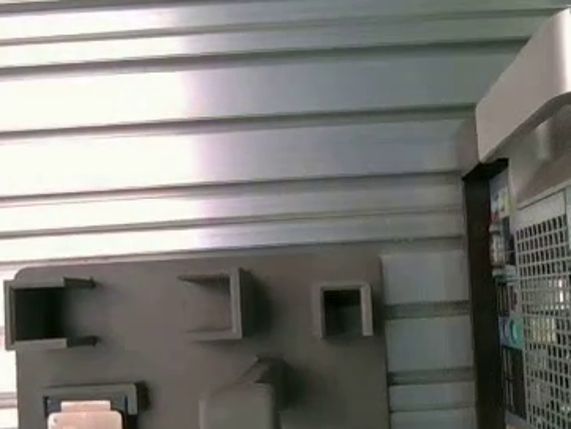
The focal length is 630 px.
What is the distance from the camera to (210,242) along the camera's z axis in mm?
381

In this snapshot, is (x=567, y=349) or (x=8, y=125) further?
(x=8, y=125)

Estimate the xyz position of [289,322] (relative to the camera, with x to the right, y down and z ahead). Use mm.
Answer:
(3, 64, 365)

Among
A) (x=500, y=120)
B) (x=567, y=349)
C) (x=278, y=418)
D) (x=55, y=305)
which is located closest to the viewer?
(x=278, y=418)

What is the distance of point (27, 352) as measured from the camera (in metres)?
0.372

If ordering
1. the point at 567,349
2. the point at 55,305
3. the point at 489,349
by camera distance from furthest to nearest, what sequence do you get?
1. the point at 55,305
2. the point at 489,349
3. the point at 567,349

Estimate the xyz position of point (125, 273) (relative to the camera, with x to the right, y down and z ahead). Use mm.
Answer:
(-95, 36, 376)

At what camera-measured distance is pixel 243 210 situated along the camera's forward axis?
383mm

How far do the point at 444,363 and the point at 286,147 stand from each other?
16.1cm

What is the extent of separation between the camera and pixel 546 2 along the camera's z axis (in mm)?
386

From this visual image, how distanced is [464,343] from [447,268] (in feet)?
0.150

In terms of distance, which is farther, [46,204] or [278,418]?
[46,204]

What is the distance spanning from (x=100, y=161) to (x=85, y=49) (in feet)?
0.229

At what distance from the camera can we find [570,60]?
215 mm

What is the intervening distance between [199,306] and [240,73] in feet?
0.471

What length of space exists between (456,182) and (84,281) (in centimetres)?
22.7

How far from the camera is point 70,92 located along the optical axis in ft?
1.308

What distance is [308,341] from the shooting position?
0.363 m

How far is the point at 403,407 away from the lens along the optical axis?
36.1 centimetres

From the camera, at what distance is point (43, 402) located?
13.95 inches

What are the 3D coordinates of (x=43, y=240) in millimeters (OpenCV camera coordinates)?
(-146, 16, 388)

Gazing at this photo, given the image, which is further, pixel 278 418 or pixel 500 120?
pixel 500 120

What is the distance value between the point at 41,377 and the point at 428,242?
0.243 metres
